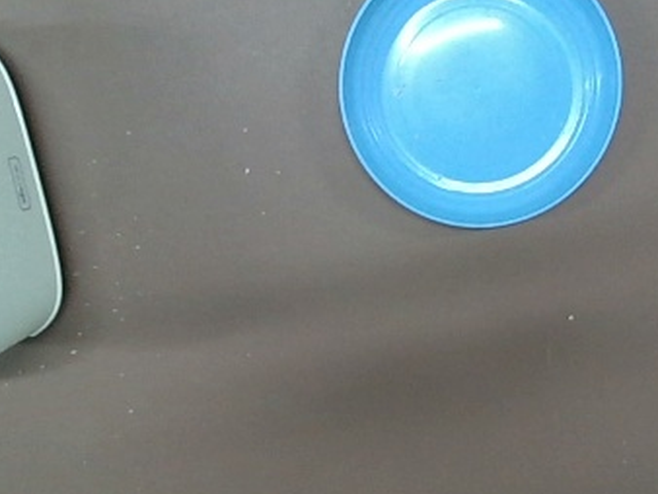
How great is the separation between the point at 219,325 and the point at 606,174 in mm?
318

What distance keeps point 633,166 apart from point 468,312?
0.548 ft

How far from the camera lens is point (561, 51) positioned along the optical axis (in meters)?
0.521

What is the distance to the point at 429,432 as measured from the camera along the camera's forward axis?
59.9 centimetres

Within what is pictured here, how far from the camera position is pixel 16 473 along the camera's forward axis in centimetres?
63.8

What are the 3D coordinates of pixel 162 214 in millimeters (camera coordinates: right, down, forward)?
(-123, -24, 584)

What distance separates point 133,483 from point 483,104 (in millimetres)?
410

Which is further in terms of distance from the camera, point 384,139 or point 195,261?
point 195,261

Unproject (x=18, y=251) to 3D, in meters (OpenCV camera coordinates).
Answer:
(-0.207, 0.003, 0.532)

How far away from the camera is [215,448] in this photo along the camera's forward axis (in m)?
0.618

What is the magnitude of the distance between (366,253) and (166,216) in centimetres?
15.3

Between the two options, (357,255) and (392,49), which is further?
(357,255)

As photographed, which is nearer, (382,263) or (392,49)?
(392,49)

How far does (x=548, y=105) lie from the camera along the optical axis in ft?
1.741

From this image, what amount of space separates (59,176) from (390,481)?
34.9cm

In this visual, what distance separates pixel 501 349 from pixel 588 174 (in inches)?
6.00

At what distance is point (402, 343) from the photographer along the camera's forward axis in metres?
0.587

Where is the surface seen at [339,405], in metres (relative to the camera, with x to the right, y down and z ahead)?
(0.010, 0.125, 0.601)

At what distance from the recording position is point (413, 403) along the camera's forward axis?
1.953ft

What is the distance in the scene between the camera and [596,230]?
55.5 centimetres

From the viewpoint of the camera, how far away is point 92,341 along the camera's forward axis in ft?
1.999
